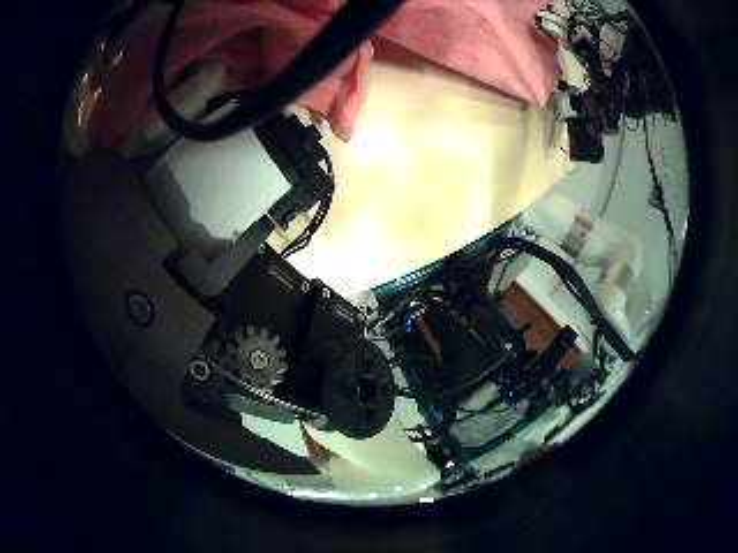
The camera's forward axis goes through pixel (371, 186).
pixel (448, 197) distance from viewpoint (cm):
15.7
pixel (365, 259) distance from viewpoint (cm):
15.7
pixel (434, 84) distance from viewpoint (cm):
11.1
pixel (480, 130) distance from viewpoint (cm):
13.9
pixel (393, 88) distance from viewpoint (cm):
10.5
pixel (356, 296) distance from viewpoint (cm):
21.3
